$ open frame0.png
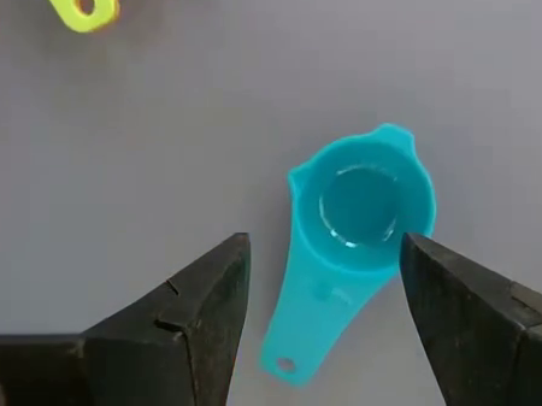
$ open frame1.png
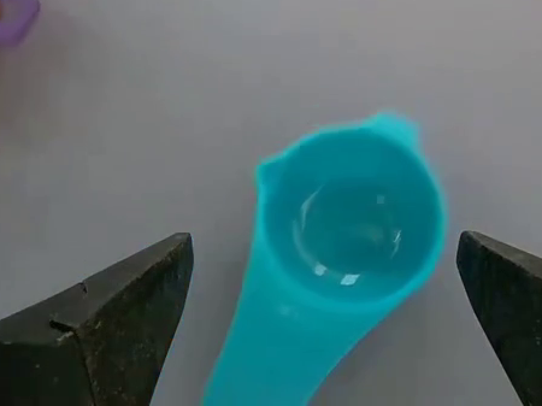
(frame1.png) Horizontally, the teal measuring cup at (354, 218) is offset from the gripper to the right.
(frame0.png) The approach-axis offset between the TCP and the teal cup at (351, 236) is 87mm.
